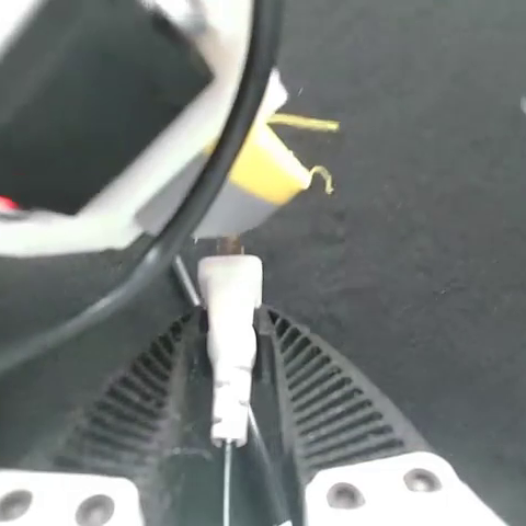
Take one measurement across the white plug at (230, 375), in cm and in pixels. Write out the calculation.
True size ≈ 4.0 cm
Endpoints: (230, 255), (230, 442)
Apparent size = 442 - 255 = 187 px
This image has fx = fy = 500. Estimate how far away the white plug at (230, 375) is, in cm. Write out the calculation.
Distance from the camera = focal length · true size / apparent size = 500 · 4.0 / 187 = 10.7 cm
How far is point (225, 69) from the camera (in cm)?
6.7
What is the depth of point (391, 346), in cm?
19.8
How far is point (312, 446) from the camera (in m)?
0.08
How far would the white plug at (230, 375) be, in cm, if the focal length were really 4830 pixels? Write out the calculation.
Distance from the camera = focal length · true size / apparent size = 4830 · 4.0 / 187 = 103.3 cm
